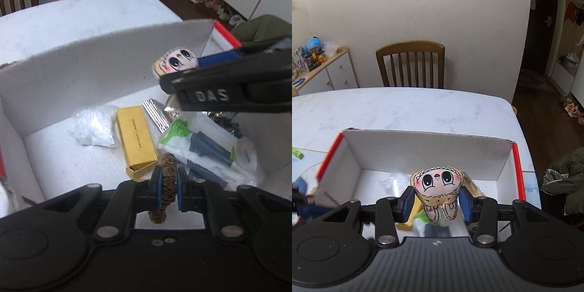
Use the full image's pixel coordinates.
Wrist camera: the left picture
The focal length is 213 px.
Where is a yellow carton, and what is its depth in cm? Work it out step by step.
Pixel: (136, 137)
Endpoints: (129, 107), (144, 175)
Apparent span = sqrt((144 - 129)**2 + (175 - 107)**2) = 70 px
True span ~ 7.9 cm
Depth = focal length * true span / apparent span = 213 * 7.9 / 70 = 24.0 cm
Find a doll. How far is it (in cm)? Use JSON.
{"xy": [177, 62], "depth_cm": 19.5}
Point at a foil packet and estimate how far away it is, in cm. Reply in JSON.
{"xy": [155, 116], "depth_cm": 25.7}
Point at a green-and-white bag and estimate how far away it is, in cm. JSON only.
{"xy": [204, 146], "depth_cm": 19.8}
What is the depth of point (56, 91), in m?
0.200
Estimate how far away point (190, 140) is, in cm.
19.9
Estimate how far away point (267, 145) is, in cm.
25.8
